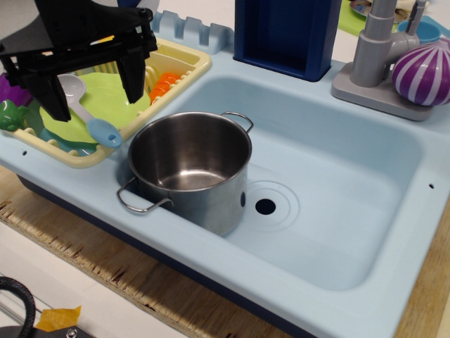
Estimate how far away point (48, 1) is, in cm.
23.8
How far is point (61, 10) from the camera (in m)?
0.25
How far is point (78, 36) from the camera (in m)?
0.26
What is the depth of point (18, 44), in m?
0.26
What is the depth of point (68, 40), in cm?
26.3
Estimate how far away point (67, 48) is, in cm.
26.6
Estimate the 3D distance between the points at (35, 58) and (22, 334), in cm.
17.5
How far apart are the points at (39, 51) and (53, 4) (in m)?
0.03
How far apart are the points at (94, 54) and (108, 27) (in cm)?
2.3
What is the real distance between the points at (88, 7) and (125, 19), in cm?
3.2
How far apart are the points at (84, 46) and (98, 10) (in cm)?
3.2
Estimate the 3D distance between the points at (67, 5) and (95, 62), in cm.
5.1
